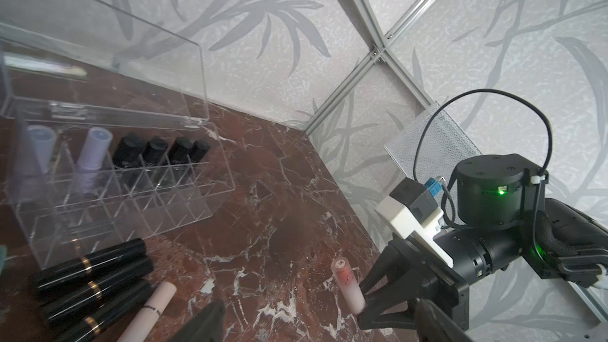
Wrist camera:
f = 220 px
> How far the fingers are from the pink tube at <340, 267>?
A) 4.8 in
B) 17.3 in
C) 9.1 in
A)
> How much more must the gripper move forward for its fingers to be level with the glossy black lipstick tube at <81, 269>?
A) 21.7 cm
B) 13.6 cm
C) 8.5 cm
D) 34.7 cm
C)
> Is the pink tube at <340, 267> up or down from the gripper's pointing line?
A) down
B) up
A)
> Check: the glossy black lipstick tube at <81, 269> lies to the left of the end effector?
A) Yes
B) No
A)
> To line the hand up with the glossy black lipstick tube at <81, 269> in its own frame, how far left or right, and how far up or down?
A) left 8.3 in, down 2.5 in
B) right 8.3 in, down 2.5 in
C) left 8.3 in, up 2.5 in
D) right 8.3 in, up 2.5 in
A)
